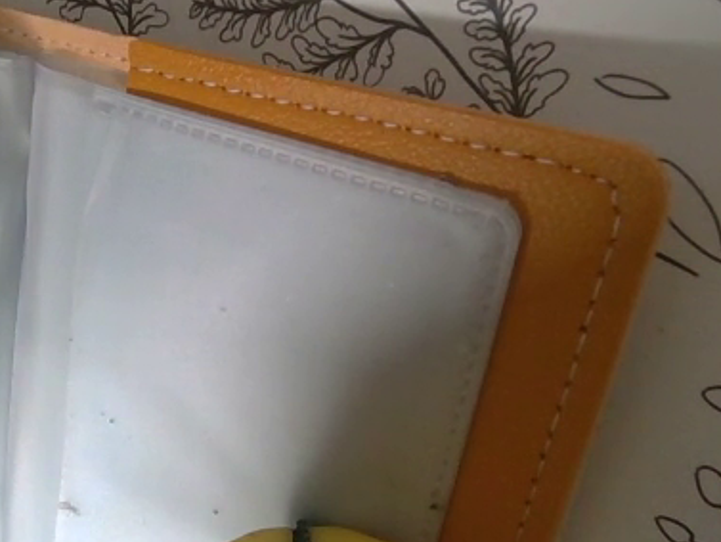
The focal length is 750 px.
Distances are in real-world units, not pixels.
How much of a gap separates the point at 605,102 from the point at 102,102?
0.057m

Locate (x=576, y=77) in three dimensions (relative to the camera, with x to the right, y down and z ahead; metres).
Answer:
(0.021, -0.019, 0.076)

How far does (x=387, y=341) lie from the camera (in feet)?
0.263

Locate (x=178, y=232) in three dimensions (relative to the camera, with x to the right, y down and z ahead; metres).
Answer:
(-0.022, -0.005, 0.087)

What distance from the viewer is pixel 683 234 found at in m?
0.076

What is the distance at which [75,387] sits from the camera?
0.099m

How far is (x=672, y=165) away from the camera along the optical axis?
7.5cm

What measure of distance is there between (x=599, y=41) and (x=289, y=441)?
0.178 feet

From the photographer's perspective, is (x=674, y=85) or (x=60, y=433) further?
(x=60, y=433)

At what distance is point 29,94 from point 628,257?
74 mm

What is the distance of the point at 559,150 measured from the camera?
0.071 meters

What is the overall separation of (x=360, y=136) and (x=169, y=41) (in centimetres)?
3.2

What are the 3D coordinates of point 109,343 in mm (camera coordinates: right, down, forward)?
(-33, 9, 94)

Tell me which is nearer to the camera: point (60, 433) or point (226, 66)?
point (226, 66)

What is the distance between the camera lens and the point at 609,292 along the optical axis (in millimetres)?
73

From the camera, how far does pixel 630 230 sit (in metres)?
0.071

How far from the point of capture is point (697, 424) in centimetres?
7.9

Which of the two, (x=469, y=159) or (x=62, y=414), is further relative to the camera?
(x=62, y=414)

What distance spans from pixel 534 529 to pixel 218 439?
38 mm

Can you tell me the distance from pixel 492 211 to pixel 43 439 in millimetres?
72

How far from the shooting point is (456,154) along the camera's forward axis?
2.92 inches
